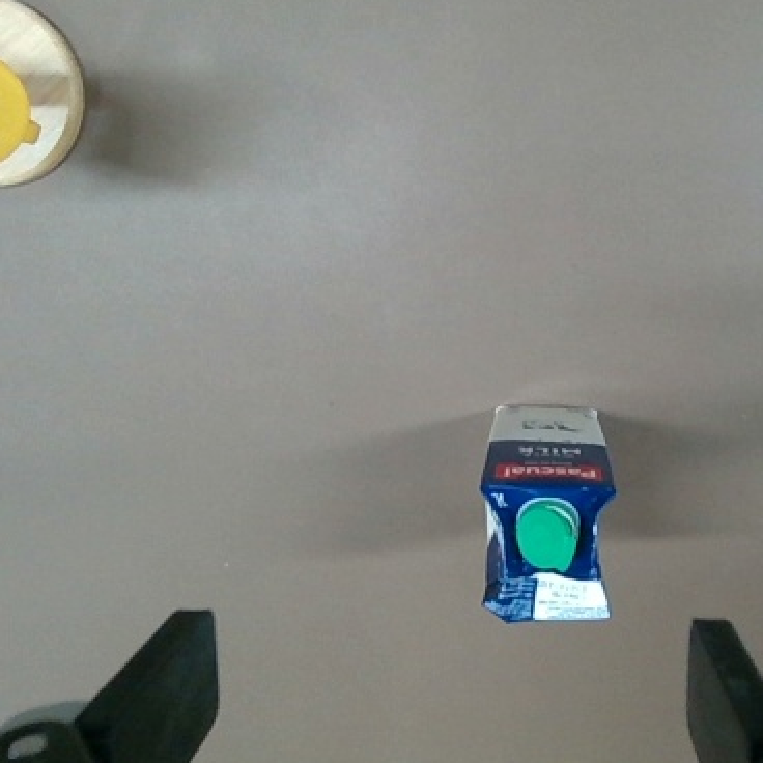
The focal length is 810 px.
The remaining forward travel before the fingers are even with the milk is nine inches.
